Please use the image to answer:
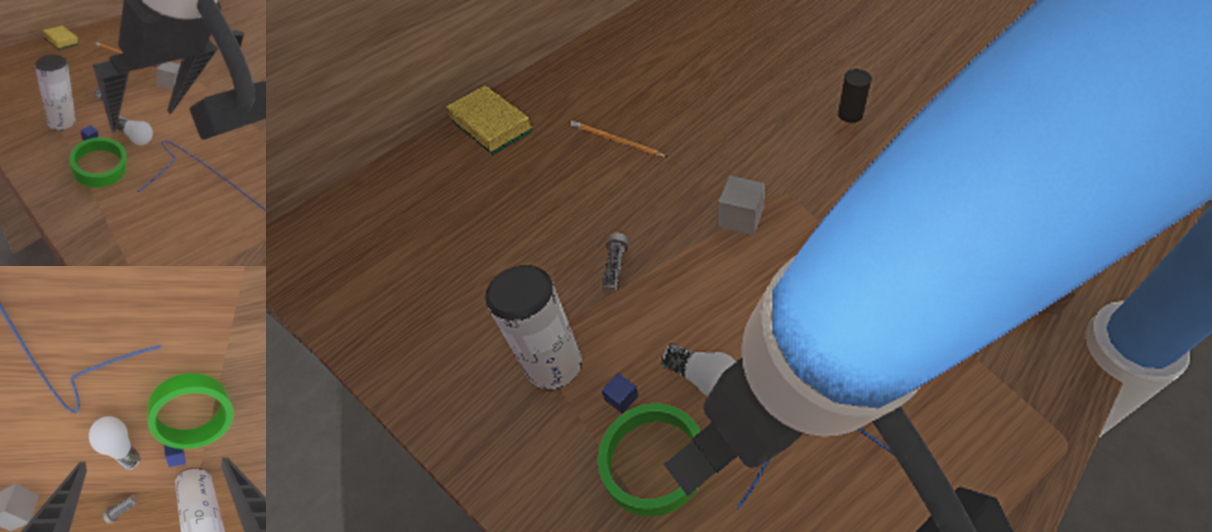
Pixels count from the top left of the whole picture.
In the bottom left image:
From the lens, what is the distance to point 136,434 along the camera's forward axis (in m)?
0.32

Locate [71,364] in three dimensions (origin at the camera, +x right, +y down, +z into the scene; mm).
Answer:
(-60, -34, 262)

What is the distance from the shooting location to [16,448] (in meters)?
0.34

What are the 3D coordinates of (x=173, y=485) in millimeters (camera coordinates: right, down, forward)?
(62, 134, 395)

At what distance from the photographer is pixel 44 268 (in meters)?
0.21

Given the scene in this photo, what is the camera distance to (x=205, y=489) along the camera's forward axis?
33.5 cm

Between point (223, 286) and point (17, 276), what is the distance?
0.542 feet

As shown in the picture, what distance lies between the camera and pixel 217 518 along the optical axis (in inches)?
12.15

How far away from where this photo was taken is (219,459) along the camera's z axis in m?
0.35

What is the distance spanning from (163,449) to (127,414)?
7.8cm

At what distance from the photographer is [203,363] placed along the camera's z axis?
10.07 inches

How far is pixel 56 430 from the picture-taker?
12.67 inches
